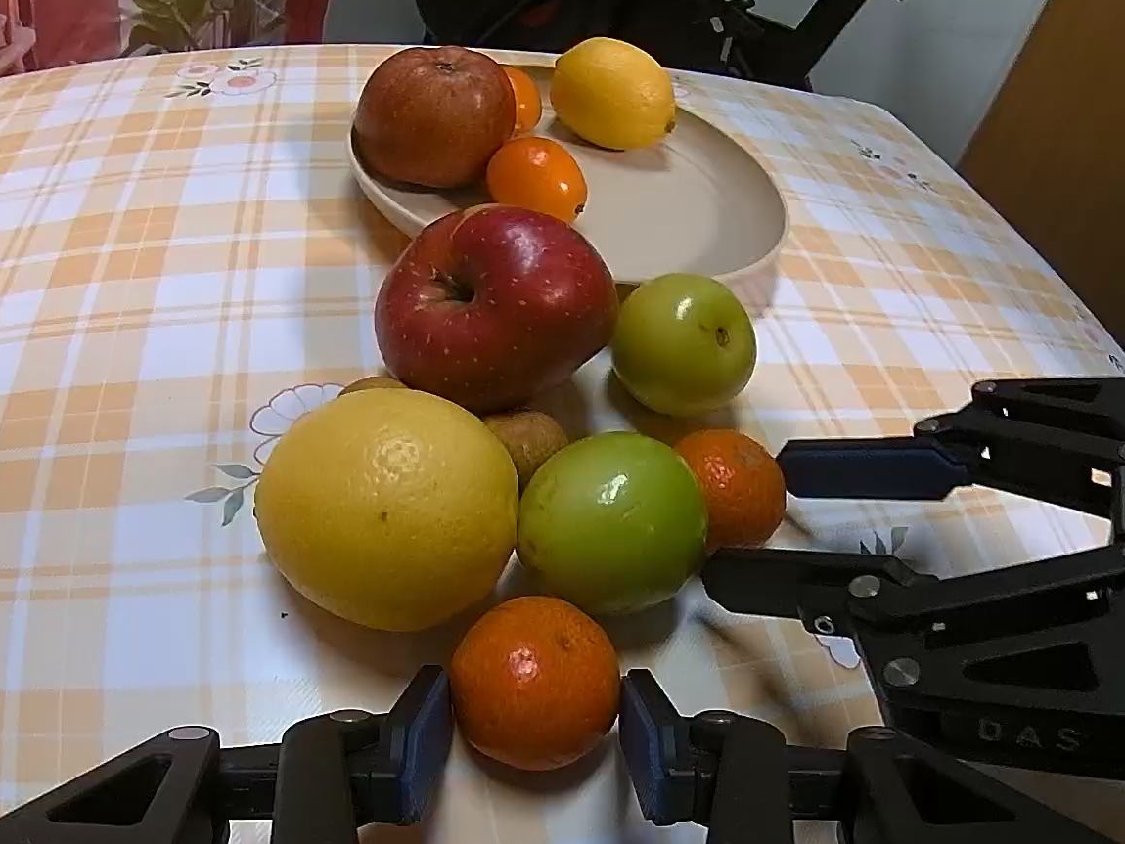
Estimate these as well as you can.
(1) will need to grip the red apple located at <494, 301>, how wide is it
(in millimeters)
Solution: That'd be about 65 millimeters.
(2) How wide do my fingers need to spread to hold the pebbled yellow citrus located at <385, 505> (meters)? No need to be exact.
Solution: 0.06 meters or so.
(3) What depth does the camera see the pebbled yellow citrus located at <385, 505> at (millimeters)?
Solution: I'd estimate 144 millimeters.
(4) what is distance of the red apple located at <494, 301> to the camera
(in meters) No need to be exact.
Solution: Its depth is about 0.19 meters.
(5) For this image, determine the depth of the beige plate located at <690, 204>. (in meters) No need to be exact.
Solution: Approximately 0.32 meters.
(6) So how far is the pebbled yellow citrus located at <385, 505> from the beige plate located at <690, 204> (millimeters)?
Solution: approx 256 millimeters
